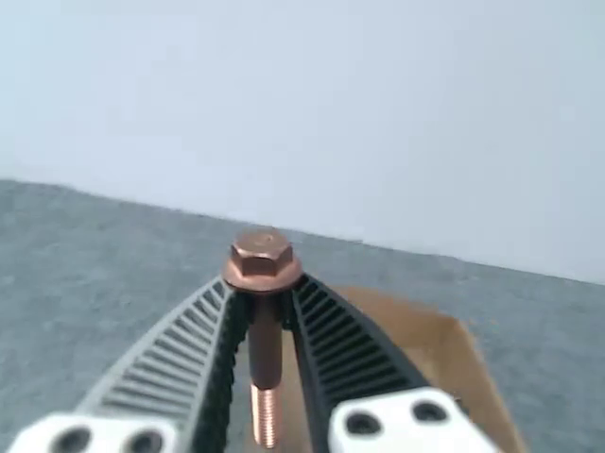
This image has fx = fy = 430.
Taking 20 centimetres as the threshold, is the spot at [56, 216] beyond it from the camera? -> Yes.
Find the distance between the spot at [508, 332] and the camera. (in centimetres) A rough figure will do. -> 37
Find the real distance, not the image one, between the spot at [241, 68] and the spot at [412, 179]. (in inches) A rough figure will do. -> 8
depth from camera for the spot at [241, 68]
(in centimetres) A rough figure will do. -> 36
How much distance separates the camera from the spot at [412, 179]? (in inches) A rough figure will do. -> 17
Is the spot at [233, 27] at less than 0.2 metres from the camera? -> No.
